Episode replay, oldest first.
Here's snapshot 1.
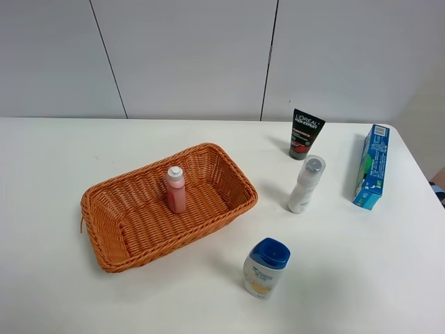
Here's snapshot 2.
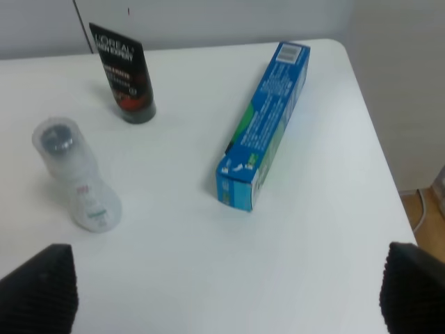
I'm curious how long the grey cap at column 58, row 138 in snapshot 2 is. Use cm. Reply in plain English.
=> Based on the photo, the length of the grey cap at column 58, row 138 in snapshot 2 is estimated at 5.2 cm.
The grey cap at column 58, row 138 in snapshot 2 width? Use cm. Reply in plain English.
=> The grey cap at column 58, row 138 in snapshot 2 has a width of 3.6 cm.
